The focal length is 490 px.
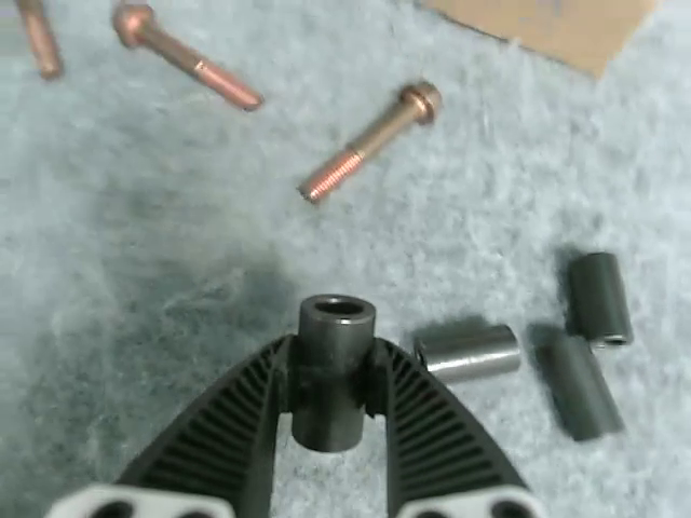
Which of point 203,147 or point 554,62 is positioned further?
point 554,62

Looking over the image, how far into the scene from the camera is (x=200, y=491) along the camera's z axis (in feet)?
0.253

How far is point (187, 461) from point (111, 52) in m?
0.208

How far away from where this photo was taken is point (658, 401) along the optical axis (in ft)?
0.597

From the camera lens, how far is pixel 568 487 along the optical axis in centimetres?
16.8

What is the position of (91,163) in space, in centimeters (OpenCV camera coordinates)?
(-10.9, -3.9, 20.0)

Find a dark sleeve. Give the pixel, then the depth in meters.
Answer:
[335,324], 0.112 meters

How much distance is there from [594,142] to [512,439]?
0.460ft

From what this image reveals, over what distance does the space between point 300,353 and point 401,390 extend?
1.07 inches

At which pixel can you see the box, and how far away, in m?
[551, 28], 0.230 m

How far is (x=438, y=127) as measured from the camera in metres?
0.222

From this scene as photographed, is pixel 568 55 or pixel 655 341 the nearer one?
pixel 655 341

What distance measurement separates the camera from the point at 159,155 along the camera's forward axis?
0.204 meters

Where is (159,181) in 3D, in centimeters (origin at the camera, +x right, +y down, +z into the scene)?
(-8.1, -3.2, 19.9)

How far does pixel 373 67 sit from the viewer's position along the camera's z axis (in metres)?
0.232

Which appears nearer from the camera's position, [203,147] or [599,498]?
[599,498]

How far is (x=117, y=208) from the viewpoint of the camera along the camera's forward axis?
7.59 inches

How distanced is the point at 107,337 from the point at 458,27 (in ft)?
0.702

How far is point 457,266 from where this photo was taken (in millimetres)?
196
